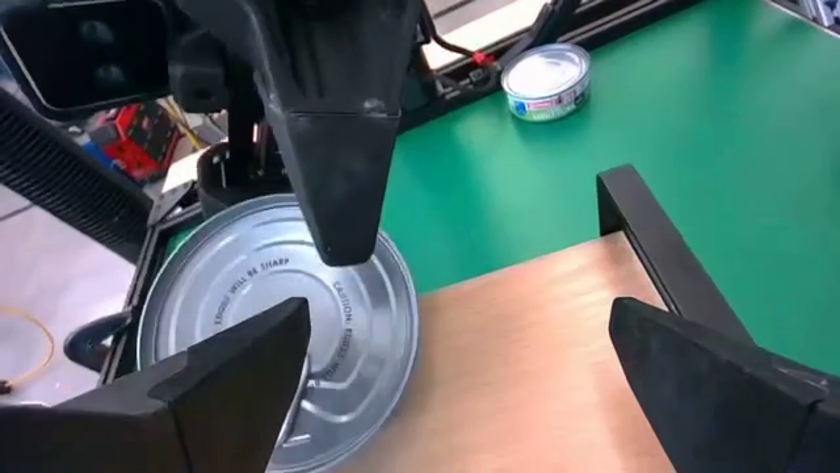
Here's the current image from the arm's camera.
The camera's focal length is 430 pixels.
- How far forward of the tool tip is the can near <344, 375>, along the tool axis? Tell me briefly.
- The approach depth from the fingertips to the can near <344, 375> is about 0.020 meters.
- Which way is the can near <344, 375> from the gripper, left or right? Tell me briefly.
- For alignment with the can near <344, 375>, the direction of travel is left.
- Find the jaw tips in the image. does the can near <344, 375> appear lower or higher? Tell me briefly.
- The can near <344, 375> is lower in the image.
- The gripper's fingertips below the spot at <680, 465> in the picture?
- No.
